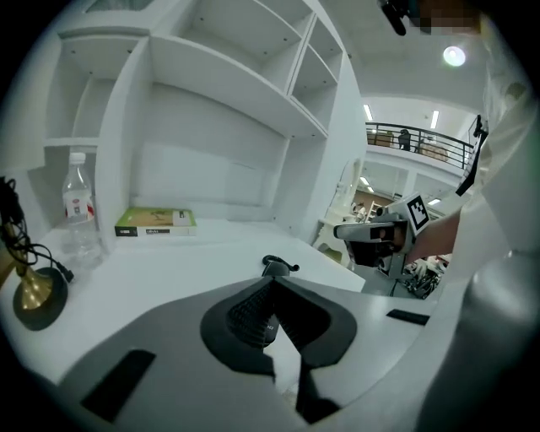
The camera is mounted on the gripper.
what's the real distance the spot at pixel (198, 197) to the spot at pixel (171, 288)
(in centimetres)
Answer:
roughly 38.6 centimetres
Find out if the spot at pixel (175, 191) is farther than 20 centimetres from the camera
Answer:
yep
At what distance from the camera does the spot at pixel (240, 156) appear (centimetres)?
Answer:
roughly 54.2 centimetres
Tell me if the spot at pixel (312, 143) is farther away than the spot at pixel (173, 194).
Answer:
yep
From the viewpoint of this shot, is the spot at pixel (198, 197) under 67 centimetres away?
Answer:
yep
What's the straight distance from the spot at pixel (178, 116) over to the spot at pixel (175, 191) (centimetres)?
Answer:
roughly 27.8 centimetres
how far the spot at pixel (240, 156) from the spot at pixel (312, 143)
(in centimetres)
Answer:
roughly 35.9 centimetres
